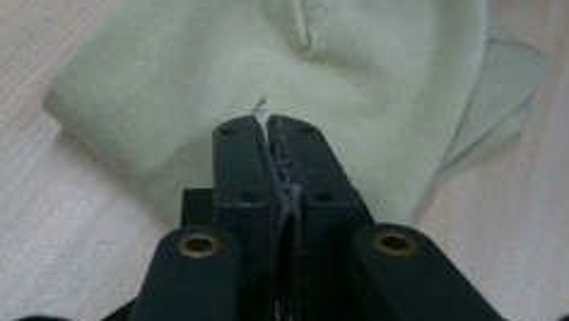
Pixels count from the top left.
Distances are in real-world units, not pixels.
(1) How far off is point [476, 232] from point [104, 150]?
Solution: Around 3.4 inches.
(2) Which is the more faraway one, point [476, 232] or point [104, 150]?
Solution: Point [476, 232].
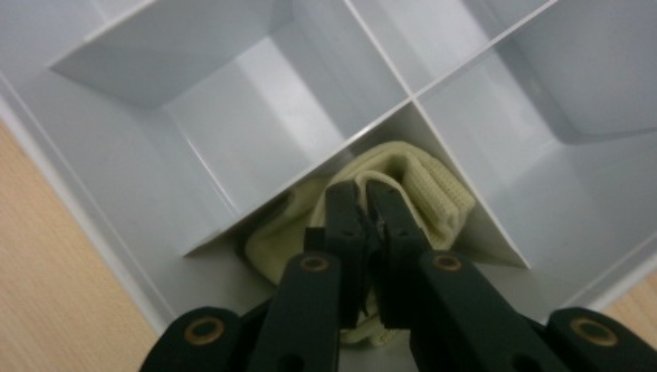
(3) How far off is point [206, 96] from point [85, 320]?
Solution: Around 4.3 inches.
(4) Which is the more faraway one, point [206, 96] or point [363, 27]?
Solution: Point [206, 96].
